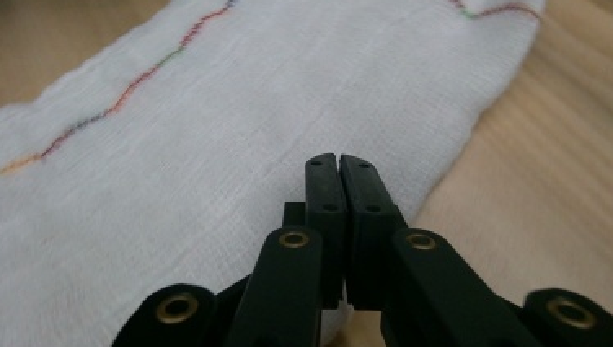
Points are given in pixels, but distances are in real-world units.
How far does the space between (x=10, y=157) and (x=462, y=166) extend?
0.565 feet

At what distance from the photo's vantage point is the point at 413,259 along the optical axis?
0.207 feet

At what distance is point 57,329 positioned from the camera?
0.094 m

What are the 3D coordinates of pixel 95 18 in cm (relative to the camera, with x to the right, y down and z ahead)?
(-10.2, -7.5, 17.0)

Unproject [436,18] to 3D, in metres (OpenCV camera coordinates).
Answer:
(0.053, -0.063, 0.144)

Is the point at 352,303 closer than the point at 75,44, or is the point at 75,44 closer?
the point at 352,303

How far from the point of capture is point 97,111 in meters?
0.147

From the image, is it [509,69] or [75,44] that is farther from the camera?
[75,44]

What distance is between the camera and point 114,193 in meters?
0.111

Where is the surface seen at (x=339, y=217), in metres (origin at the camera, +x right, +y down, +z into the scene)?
(0.007, 0.009, 0.074)

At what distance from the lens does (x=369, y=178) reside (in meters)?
0.087

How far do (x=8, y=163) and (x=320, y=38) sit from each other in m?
0.133

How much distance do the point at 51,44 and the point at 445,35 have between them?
0.178 meters

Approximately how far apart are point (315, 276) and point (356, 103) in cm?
7.2

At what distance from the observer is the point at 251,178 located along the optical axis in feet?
0.354

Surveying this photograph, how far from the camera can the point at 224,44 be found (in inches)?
6.12

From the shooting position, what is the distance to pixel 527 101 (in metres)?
0.130

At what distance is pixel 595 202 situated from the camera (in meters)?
0.111

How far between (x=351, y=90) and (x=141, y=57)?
10.0 cm

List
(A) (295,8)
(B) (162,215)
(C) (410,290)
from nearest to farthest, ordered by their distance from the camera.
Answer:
(C) (410,290), (B) (162,215), (A) (295,8)

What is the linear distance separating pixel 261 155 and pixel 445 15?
9.8 centimetres

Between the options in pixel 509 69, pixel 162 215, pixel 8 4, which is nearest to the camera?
pixel 162 215
